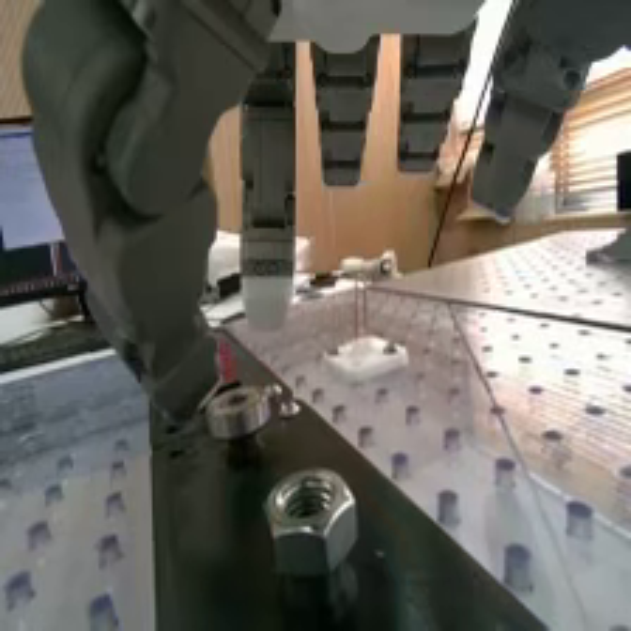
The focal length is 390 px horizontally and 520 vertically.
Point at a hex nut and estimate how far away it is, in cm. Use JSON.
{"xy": [325, 530], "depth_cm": 7.7}
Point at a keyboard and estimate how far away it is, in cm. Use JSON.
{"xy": [69, 339], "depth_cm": 81.4}
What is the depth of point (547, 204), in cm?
267.2
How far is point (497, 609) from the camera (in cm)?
7.7
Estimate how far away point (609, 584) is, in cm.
8.6
